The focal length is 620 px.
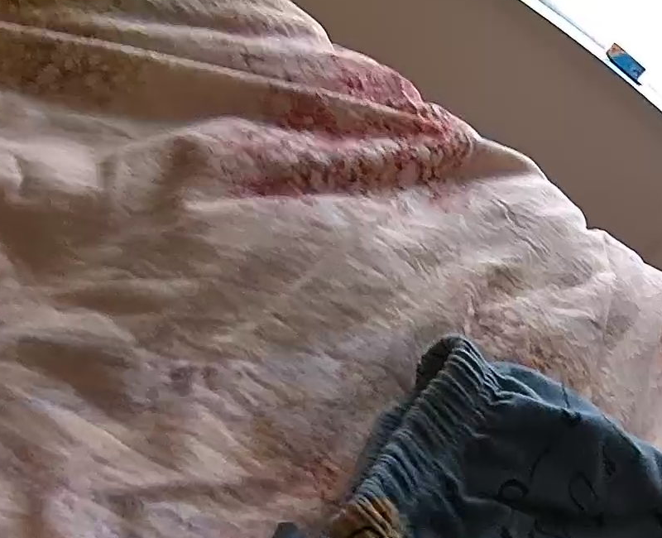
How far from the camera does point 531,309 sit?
0.267 metres

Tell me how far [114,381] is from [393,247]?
12.2cm

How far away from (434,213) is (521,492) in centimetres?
13.9

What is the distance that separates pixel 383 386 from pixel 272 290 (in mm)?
49

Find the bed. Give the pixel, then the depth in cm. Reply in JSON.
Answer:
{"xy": [98, 329], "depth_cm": 17.4}

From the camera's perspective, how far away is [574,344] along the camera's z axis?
0.884 ft

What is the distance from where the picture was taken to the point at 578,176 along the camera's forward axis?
150.1cm

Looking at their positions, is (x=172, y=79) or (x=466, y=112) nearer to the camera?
(x=172, y=79)

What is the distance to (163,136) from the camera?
228mm

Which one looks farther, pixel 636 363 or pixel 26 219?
pixel 636 363

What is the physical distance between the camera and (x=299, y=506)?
169 millimetres

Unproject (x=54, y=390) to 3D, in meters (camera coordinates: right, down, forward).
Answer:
(-0.078, 0.031, 0.158)

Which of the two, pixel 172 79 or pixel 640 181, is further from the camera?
pixel 640 181

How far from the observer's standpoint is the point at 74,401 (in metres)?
0.159

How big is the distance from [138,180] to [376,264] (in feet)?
0.306

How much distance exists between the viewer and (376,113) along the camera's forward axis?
0.288 meters

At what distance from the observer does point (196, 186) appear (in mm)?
217

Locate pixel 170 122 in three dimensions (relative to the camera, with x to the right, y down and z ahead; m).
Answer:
(-0.064, -0.061, 0.240)
